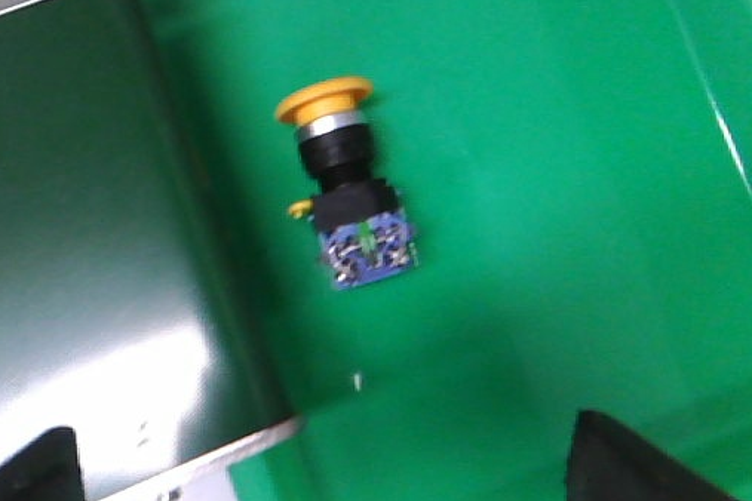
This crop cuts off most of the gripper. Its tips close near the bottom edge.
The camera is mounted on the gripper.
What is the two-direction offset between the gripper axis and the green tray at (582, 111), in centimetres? Right: 10.6 centimetres; up: 2.7 centimetres
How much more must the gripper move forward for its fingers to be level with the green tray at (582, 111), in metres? Approx. 0.219 metres
